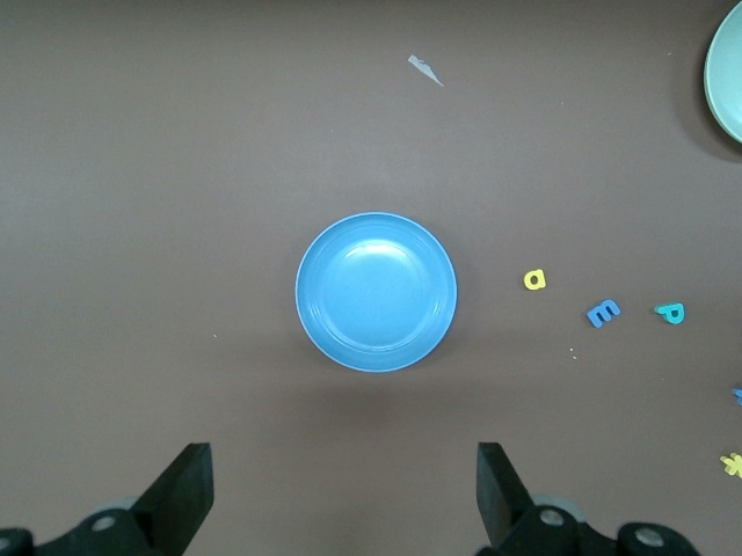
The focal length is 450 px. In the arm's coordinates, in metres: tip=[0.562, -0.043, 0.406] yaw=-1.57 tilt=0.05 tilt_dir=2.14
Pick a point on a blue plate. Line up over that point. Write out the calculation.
Blue plate: pixel (375, 278)
Going straight down, the gripper lands at: (380, 294)
Gap right in the image ≈ -0.007 m
Gap up in the image ≈ 0.020 m
Image right, in the arm's axes = (cos(yaw), sin(yaw)) = (cos(-1.57), sin(-1.57)) = (0.001, -1.000)
Image up, in the arm's axes = (-sin(yaw), cos(yaw)) = (1.000, 0.001)
Move = gap right * image right + gap up * image up = -0.007 * (0.001, -1.000) + 0.020 * (1.000, 0.001) = (0.020, 0.007) m
New position = tip + move = (0.562, -0.043) + (0.020, 0.007) = (0.582, -0.036) m
Distance to move = sqrt(0.020^2 + 0.007^2) = 0.021 m
Lined up to begin with (within 0.02 m)? 0.021 >= 0.02, so no
